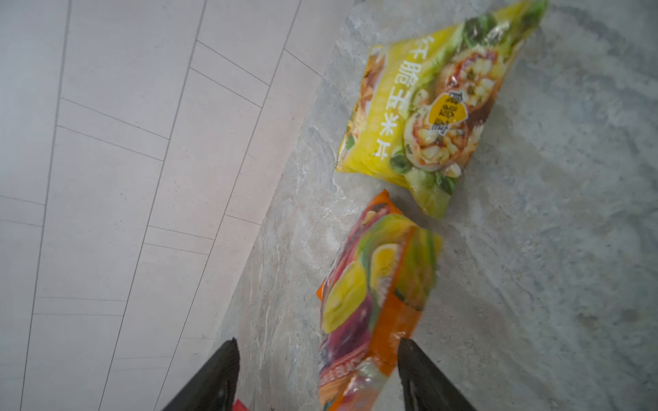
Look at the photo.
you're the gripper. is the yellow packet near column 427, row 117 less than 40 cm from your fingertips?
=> Yes.
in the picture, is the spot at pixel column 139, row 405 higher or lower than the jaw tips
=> Lower.
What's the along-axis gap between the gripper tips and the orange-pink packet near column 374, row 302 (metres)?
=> 0.035 m.
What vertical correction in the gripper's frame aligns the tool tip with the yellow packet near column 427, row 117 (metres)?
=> Up: 0.075 m.
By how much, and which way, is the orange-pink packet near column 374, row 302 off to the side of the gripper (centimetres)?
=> Right: 3.4 cm.
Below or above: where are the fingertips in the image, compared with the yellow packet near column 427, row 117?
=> Below.
